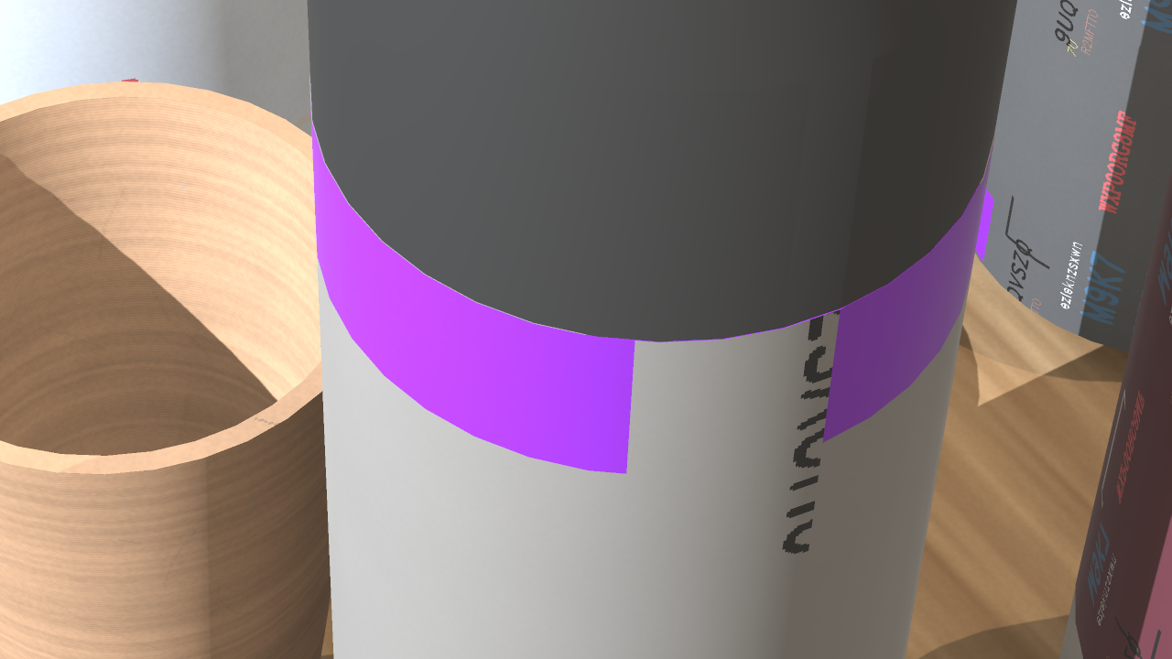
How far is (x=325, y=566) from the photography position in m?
0.47

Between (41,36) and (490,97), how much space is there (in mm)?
160

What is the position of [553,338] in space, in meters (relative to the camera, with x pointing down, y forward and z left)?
(0.001, 0.348, 0.003)

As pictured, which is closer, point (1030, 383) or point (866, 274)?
point (866, 274)

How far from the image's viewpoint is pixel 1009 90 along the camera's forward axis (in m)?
0.52

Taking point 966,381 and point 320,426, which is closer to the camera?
point 320,426

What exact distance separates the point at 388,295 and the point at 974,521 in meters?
0.19

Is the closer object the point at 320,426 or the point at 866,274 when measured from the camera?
the point at 866,274

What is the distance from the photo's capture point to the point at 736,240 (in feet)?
1.10

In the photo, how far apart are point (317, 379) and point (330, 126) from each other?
0.250ft

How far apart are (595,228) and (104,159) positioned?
14.8 centimetres

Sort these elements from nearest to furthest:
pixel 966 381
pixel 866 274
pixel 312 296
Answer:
pixel 866 274, pixel 312 296, pixel 966 381

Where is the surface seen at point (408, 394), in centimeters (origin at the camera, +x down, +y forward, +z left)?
(0.7, 36.8, 2.0)

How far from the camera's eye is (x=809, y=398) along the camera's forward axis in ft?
1.18

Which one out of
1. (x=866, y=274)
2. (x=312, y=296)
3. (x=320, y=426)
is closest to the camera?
(x=866, y=274)

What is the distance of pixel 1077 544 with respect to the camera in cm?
52.1

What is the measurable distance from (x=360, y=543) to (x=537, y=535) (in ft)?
0.12

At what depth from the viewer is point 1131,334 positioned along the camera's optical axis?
537mm

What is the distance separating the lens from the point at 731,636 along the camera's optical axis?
0.39 metres

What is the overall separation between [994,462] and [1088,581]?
0.08 meters

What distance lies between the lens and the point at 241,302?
47.8cm

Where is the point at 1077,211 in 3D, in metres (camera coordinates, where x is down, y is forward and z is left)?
(-0.018, 0.524, -0.077)

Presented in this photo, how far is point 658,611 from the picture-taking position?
38.0 centimetres
